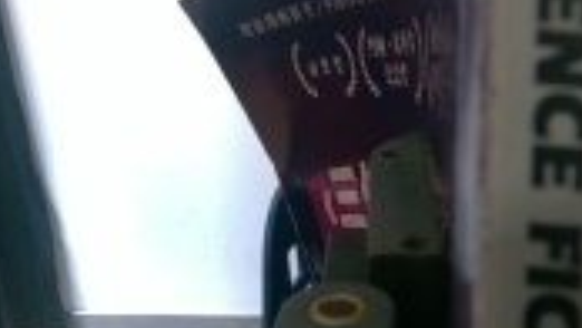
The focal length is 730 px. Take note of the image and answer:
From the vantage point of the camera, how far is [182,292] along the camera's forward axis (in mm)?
1935

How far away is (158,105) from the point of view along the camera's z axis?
1.808 metres

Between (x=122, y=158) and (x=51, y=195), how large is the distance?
222 millimetres

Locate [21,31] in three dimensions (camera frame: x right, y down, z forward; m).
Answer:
(-0.633, -0.319, 1.850)

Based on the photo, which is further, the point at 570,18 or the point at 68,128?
the point at 68,128

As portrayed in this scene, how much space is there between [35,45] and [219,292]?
2.466ft

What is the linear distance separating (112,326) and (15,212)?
14.99 inches

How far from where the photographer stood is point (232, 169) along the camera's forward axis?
5.927 ft

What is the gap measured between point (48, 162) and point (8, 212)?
0.150 m

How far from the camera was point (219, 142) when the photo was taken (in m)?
1.797

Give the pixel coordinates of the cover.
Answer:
(352, 65)

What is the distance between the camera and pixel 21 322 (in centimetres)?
194.3

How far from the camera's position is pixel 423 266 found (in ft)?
0.256

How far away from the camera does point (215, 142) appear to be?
5.903 feet

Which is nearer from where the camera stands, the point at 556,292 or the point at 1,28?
the point at 556,292

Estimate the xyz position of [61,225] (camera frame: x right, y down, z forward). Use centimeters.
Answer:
(-57.0, 15.7, 196.2)

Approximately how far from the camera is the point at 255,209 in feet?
5.975
